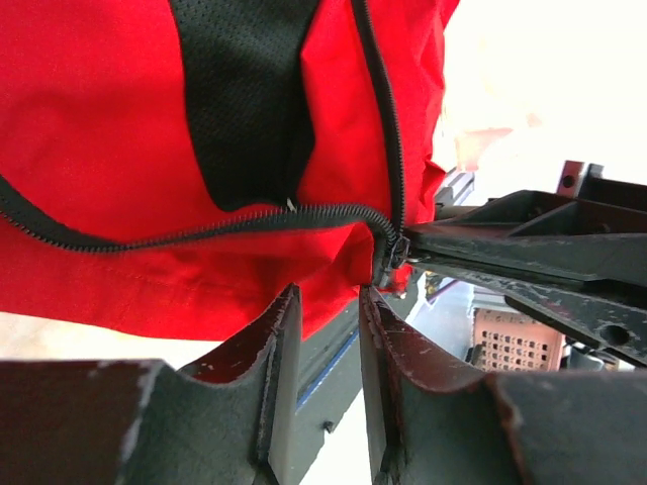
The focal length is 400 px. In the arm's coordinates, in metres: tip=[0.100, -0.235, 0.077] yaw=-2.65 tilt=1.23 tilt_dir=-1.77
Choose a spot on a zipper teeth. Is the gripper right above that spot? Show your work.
Zipper teeth: pixel (319, 216)
Where the gripper would land: (215, 282)
Error right in the picture ≈ -0.012 m (as if seen from straight overhead; perspective puts the point's pixel right of the landing spot)
Error up in the picture ≈ 0.029 m
Picture right, in the arm's axes = (cos(yaw), sin(yaw)) = (cos(-2.65), sin(-2.65)) = (-0.882, -0.472)
Picture up, in the arm's axes = (-sin(yaw), cos(yaw)) = (0.472, -0.882)
Move = error right · picture right + error up · picture up = -0.012 · (-0.882, -0.472) + 0.029 · (0.472, -0.882) = (0.024, -0.020) m
Target = tip + move = (0.100, -0.235) + (0.024, -0.020) = (0.124, -0.255) m
Length of the move = √(0.024² + (-0.020)²) = 0.031 m
Lined up (within 0.02 m)? 0.031 ≥ 0.02, so no
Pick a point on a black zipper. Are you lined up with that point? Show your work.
Black zipper: pixel (16, 209)
Where the gripper would land: (215, 282)
Error right in the picture ≈ -0.077 m
Error up in the picture ≈ 0.032 m
Picture right, in the arm's axes = (cos(yaw), sin(yaw)) = (cos(-2.65), sin(-2.65)) = (-0.882, -0.472)
Picture up, in the arm's axes = (-sin(yaw), cos(yaw)) = (0.472, -0.882)
Move = error right · picture right + error up · picture up = -0.077 · (-0.882, -0.472) + 0.032 · (0.472, -0.882) = (0.083, 0.008) m
Target = tip + move = (0.100, -0.235) + (0.083, 0.008) = (0.183, -0.227) m
Length of the move = √(0.083² + 0.008²) = 0.083 m
Lined up (within 0.02 m)? 0.083 ≥ 0.02, so no
